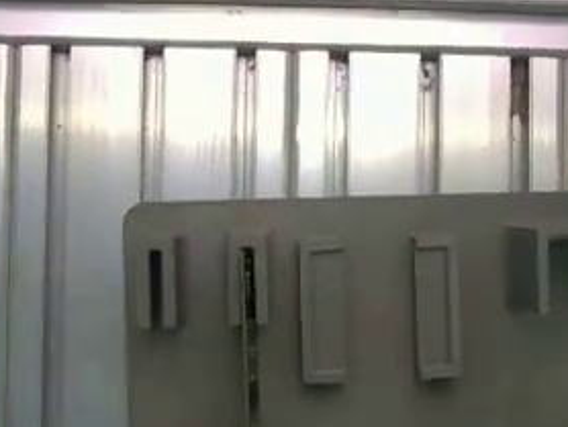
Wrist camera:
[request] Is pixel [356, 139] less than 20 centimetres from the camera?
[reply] no
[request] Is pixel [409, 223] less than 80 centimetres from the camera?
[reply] yes
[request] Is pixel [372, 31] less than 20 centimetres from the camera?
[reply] no
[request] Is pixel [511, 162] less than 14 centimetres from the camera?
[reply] no
